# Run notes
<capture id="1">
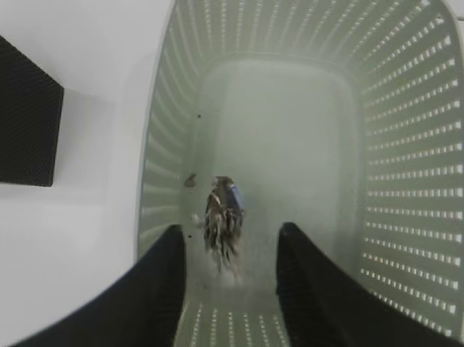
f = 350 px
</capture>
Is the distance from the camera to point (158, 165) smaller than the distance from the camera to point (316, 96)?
Yes.
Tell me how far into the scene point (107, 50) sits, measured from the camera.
Roughly 10 inches.
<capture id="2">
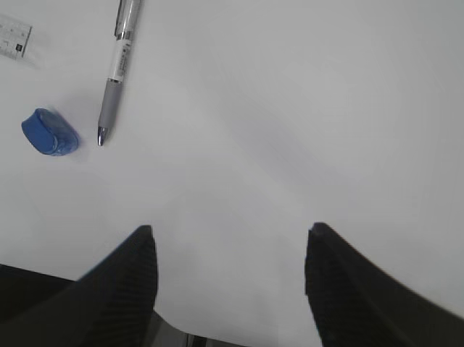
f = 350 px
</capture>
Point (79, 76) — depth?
Roughly 12 inches.
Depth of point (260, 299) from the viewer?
Roughly 13 inches.
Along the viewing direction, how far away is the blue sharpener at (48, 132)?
Roughly 11 inches.
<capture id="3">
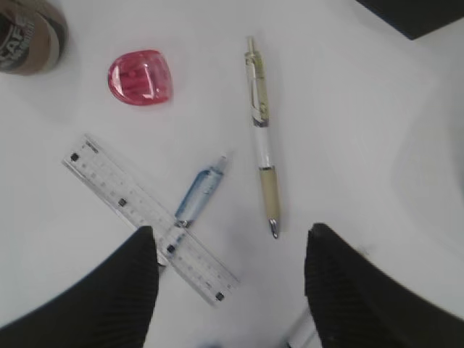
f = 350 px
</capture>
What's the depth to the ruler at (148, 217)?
Roughly 11 inches.
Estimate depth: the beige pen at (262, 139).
Roughly 10 inches.
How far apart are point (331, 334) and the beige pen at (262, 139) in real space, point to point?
Roughly 7 inches.
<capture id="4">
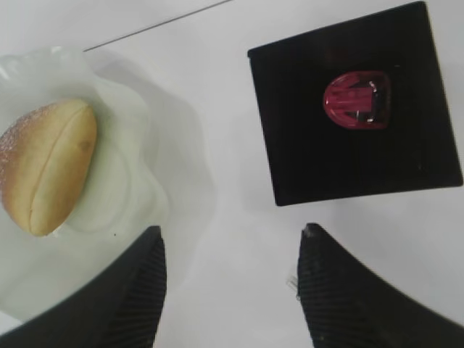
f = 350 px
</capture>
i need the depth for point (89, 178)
Roughly 13 inches.
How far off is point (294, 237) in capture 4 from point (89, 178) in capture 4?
Roughly 7 inches.
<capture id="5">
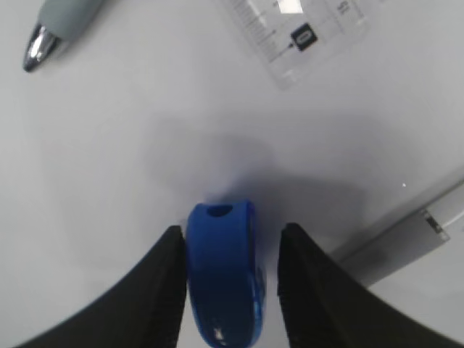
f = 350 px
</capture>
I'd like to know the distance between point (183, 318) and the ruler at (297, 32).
Roughly 5 inches.
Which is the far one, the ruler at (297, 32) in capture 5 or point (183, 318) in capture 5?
Point (183, 318) in capture 5.
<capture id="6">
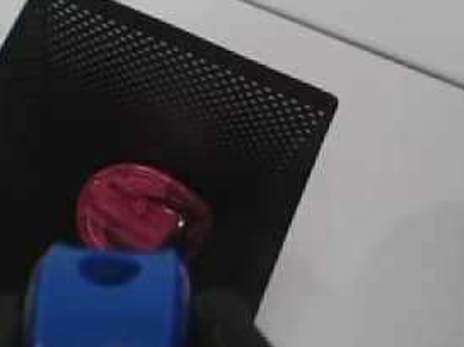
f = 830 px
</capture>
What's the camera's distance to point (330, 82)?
Roughly 12 inches.
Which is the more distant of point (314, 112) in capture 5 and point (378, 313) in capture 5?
Point (314, 112) in capture 5.
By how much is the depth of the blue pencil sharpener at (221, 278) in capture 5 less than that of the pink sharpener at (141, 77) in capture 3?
6 inches.
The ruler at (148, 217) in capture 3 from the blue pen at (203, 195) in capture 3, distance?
Roughly 2 inches.
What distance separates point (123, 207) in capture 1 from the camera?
Roughly 10 inches.
